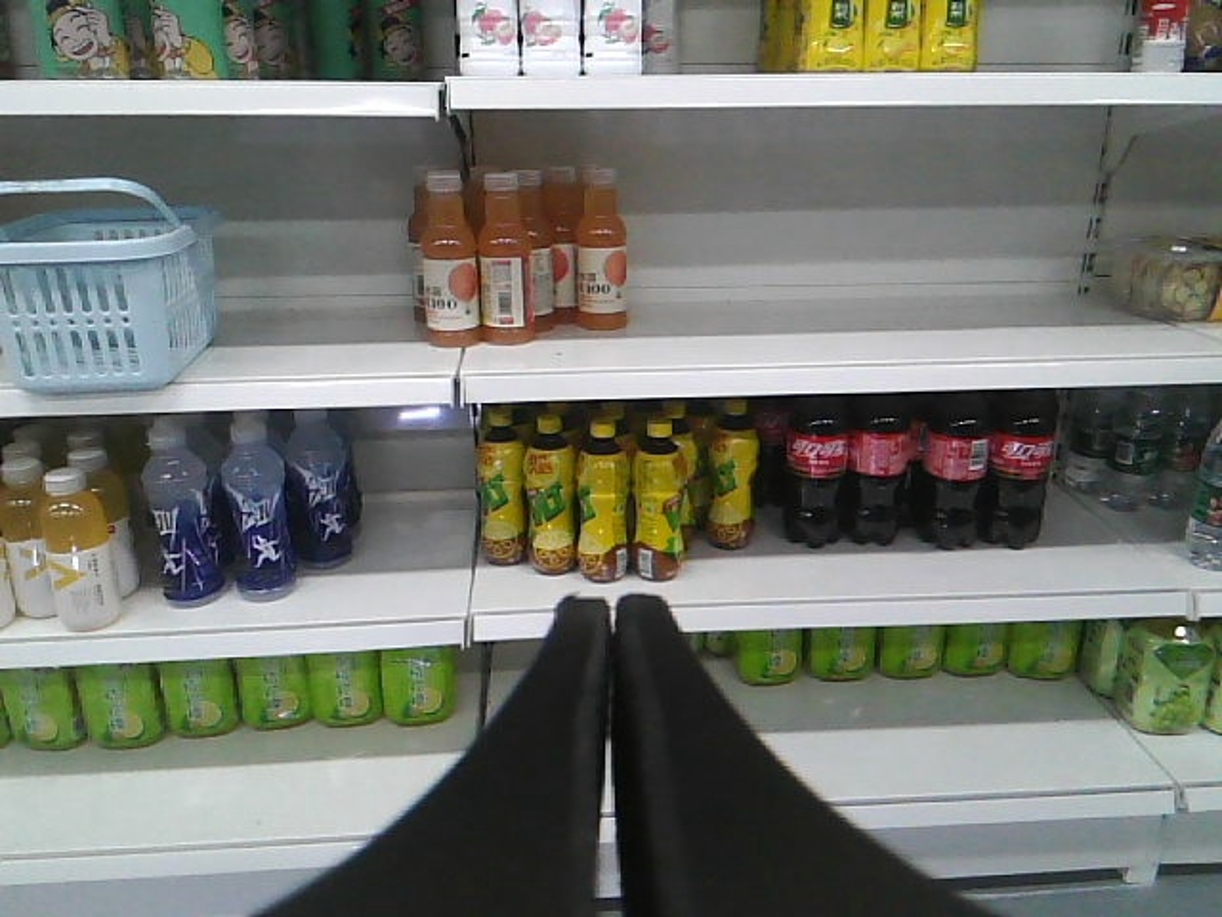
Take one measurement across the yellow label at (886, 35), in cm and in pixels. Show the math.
Actual size ≈ 5.7 cm
Opposite edges: (865, 35), (919, 35)
Size in the image = 919 − 865 = 54 px
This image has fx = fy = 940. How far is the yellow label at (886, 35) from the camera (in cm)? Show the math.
Distance = focal length × actual size ÷ size in the image = 940 × 5.7 ÷ 54 = 99.2 cm
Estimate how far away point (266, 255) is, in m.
1.298
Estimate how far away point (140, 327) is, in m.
0.933
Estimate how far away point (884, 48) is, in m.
1.020
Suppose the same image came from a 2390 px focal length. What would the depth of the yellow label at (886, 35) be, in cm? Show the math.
Distance = focal length × actual size ÷ size in the image = 2390 × 5.7 ÷ 54 = 252.3 cm
